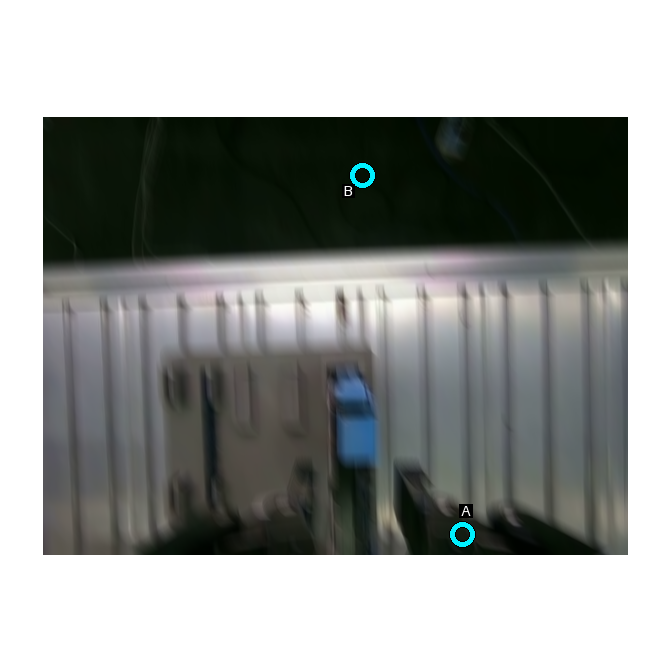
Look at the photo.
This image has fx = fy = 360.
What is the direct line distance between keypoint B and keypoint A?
around 1230 mm
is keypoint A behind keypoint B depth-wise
no
